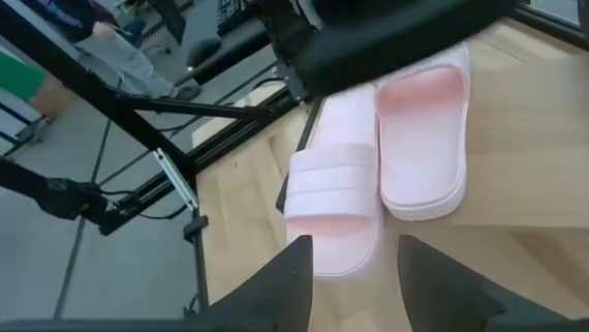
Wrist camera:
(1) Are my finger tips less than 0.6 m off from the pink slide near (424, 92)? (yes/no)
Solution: Yes
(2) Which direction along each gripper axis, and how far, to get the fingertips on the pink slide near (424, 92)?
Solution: 0.087 m right, 0.028 m up and 0.257 m forward
